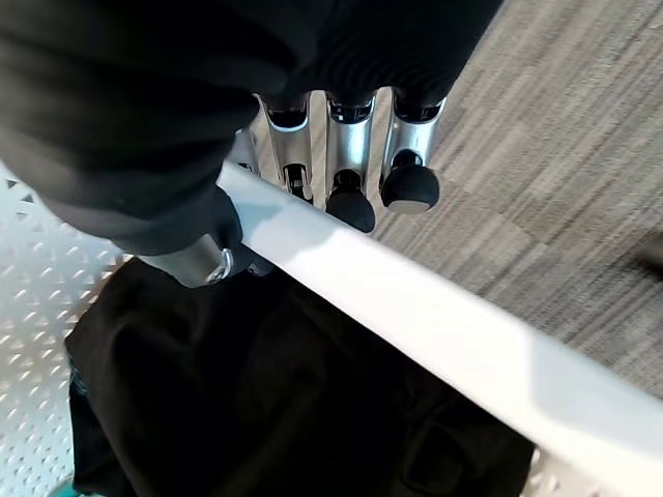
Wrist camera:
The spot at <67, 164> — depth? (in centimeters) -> Measured from the camera, the spot at <67, 164> is 4.5 cm away.
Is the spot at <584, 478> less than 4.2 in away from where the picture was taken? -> Yes.
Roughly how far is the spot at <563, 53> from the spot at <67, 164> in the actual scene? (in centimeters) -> The actual distance between the spot at <563, 53> and the spot at <67, 164> is close to 81.1 cm.
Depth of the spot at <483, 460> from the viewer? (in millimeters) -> The z-distance from the camera to the spot at <483, 460> is 129 mm.
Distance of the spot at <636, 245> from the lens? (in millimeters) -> The spot at <636, 245> lies at roughly 515 mm from the camera.
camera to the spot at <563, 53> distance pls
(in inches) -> From the viewpoint of this photo, the spot at <563, 53> is 23.1 in away.
